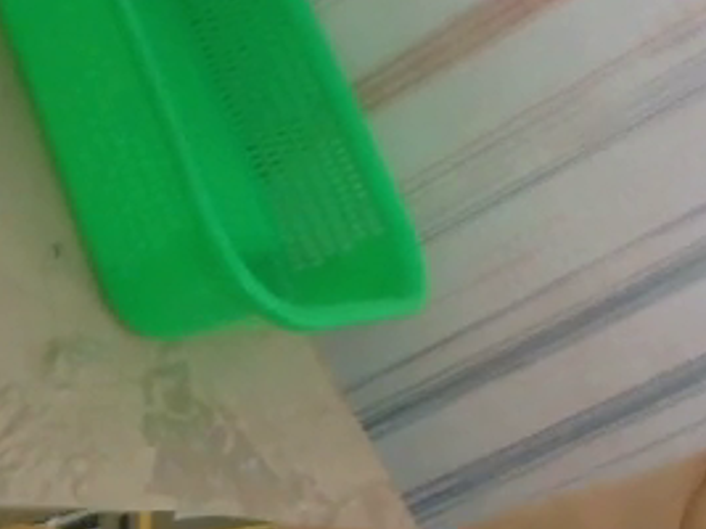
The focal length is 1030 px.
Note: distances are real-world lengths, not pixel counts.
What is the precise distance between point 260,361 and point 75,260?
159mm

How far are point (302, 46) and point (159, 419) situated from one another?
313mm

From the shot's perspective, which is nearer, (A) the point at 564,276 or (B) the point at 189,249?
(B) the point at 189,249

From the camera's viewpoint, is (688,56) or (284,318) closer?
(284,318)

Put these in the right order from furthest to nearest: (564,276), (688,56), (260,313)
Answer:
(564,276)
(688,56)
(260,313)

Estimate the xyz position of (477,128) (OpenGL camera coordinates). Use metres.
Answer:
(0.093, 0.102, -0.759)

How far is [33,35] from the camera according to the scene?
1.877ft

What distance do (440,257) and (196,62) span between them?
23.4 centimetres

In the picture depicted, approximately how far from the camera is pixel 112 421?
0.526 metres

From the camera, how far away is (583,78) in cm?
72.9

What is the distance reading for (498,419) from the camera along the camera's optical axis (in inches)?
31.33

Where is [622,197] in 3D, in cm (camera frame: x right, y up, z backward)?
(19.5, 4.9, -73.6)

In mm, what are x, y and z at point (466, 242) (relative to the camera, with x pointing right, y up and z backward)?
(86, 18, -778)

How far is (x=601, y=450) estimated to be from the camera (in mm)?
776

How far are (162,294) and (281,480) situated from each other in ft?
0.513

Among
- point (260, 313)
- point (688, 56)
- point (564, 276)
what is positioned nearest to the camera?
point (260, 313)

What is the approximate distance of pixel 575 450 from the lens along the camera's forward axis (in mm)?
782

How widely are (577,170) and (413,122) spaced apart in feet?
0.419

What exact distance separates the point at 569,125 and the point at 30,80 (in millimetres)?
374

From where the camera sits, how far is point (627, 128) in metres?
0.726

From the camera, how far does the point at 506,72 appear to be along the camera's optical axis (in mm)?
745

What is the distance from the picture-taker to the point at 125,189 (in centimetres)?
53.8
